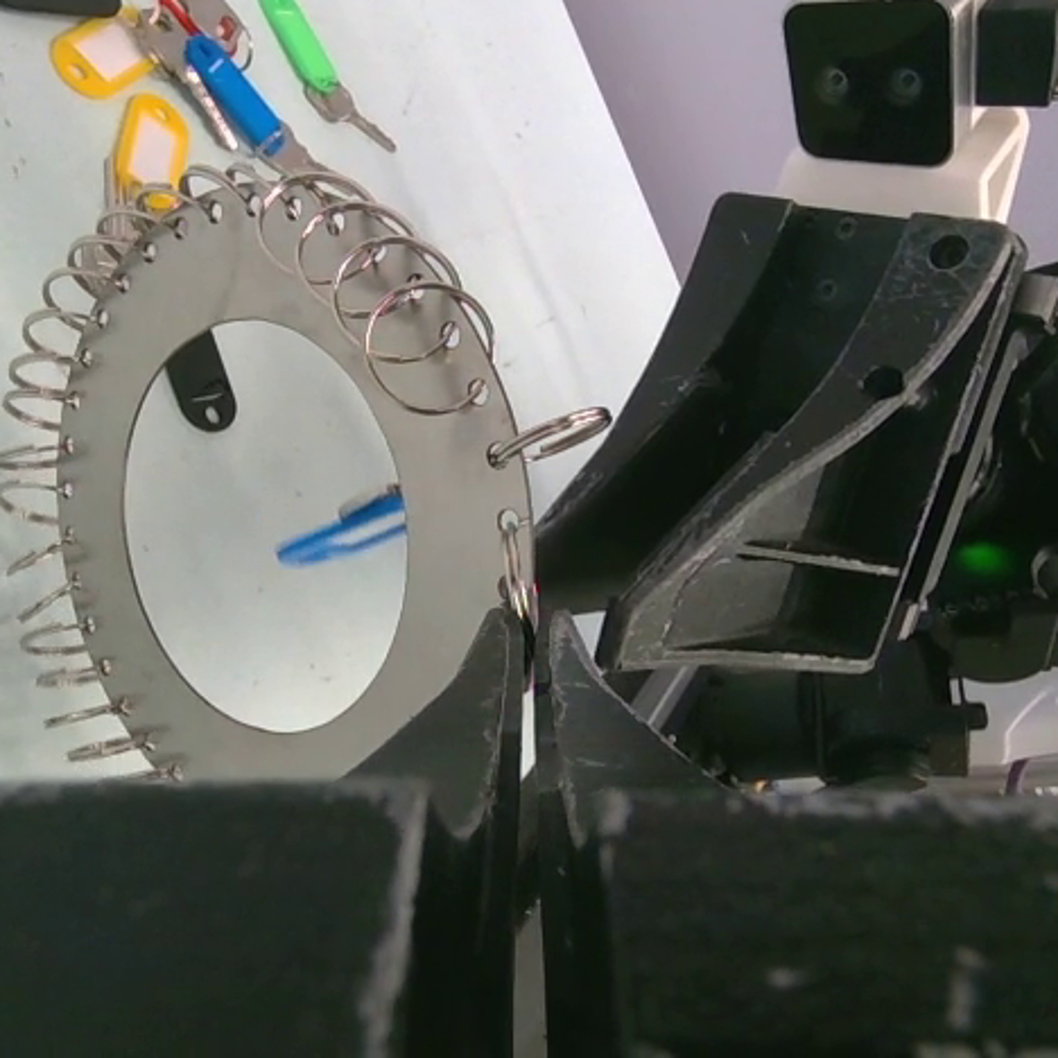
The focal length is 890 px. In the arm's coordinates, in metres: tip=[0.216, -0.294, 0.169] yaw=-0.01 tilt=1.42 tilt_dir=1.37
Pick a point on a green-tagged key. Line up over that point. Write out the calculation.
Green-tagged key: at (328, 96)
Spot straight below the gripper: (413, 656)
Gap right in the picture ≈ 0.043 m, after correcting for the viewing angle (in raw pixels, the point is left of the landing spot)
Gap up in the picture ≈ 0.291 m
Picture right, in the arm's axes = (cos(yaw), sin(yaw)) = (cos(-0.01), sin(-0.01)) = (1.000, -0.010)
Picture up, in the arm's axes = (-sin(yaw), cos(yaw)) = (0.010, 1.000)
Move = gap right × picture right + gap up × picture up = 0.043 × (1.000, -0.010) + 0.291 × (0.010, 1.000) = (0.046, 0.291) m
Target = tip + move = (0.216, -0.294) + (0.046, 0.291) = (0.262, -0.003) m
Distance to move = √(0.046² + 0.291²) = 0.295 m
Lined up already (within 0.02 m)? 0.295 ≥ 0.02, so no
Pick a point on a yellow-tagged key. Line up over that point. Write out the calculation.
Yellow-tagged key: at (96, 57)
Spot straight below the gripper: (413, 656)
Gap right in the picture ≈ -0.047 m
Gap up in the picture ≈ 0.224 m
Picture right, in the arm's axes = (cos(yaw), sin(yaw)) = (cos(-0.01), sin(-0.01)) = (1.000, -0.010)
Picture up, in the arm's axes = (-sin(yaw), cos(yaw)) = (0.010, 1.000)
Move = gap right × picture right + gap up × picture up = -0.047 × (1.000, -0.010) + 0.224 × (0.010, 1.000) = (-0.045, 0.224) m
Target = tip + move = (0.216, -0.294) + (-0.045, 0.224) = (0.171, -0.070) m
Distance to move = √((-0.045)² + 0.224²) = 0.228 m
Lined up already (within 0.02 m)? 0.228 ≥ 0.02, so no
